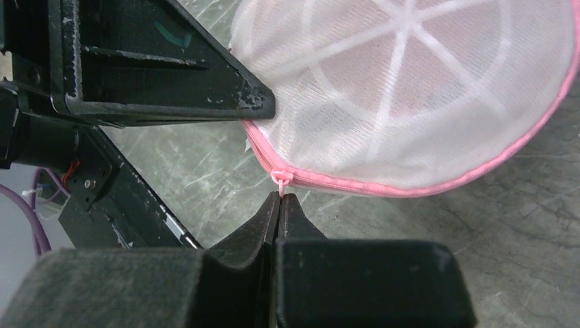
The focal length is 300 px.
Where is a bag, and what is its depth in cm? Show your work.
Location: (419, 85)
Opposite edges: (276, 98), (562, 98)
Apparent size = 562 - 276 = 286 px
Actual size ≈ 12.8 cm
Distance from the camera = focal length × actual size / apparent size = 300 × 12.8 / 286 = 13.4 cm
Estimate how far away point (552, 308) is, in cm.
17.9
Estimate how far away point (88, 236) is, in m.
0.361
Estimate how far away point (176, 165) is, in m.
0.329
